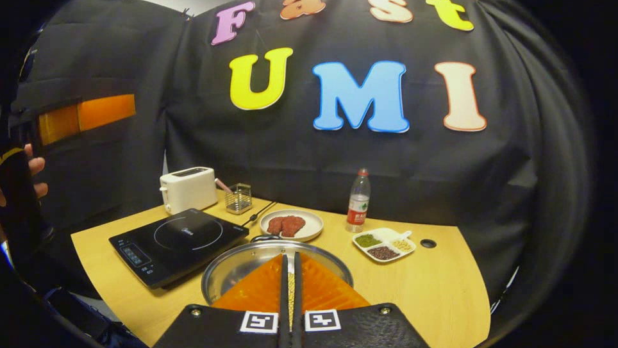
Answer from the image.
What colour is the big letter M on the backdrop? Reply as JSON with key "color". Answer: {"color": "blue"}
Which object, the point at (406, 231) or the light wooden tabletop seen at (427, 294), has more distance to the camera? Answer in a sentence. Answer: Checking the point at (406, 231) against the light wooden tabletop seen at (427, 294), the farther from the camera turns out to be the point at (406, 231).
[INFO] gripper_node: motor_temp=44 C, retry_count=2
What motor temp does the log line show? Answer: The log shows a motor temp of 44 C.
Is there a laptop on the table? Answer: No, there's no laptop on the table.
Which is farther out, the point at (157, 89) or the point at (192, 250)? Answer in a sentence. Answer: Between the point at (157, 89) and the point at (192, 250), the object deeper in the scene is the point at (157, 89).
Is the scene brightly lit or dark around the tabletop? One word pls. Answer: Bright
Work out how far the point at (213, 293) is from the camera's viewpoint. Give it in cm. Answer in a sentence. Answer: The point at (213, 293) is at a depth of 27.9 cm.
